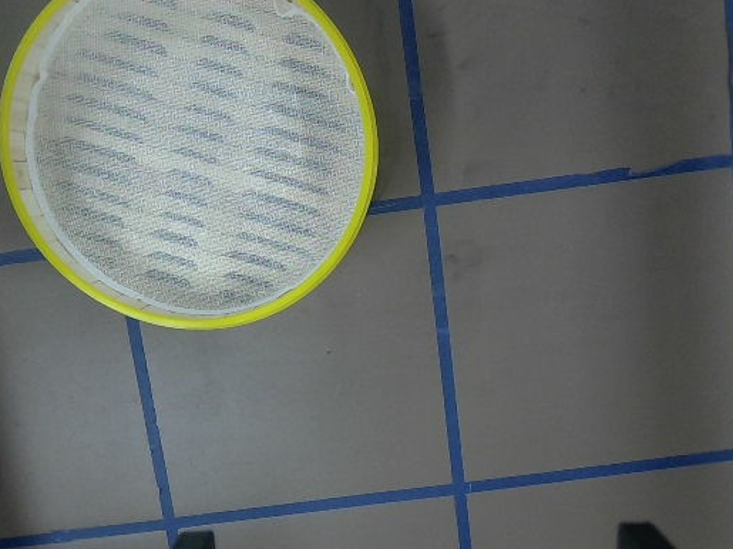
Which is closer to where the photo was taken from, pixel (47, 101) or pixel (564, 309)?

Pixel (47, 101).

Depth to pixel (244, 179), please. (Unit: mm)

~421 millimetres.

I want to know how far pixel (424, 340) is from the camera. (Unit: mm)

~522 millimetres.

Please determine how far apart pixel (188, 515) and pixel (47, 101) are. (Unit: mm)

~341 millimetres.

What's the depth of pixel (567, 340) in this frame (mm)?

~521 millimetres.

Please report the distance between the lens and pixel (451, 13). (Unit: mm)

~487 millimetres.

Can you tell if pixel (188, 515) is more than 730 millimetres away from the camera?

No.

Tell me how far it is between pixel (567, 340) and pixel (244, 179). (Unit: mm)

~281 millimetres.

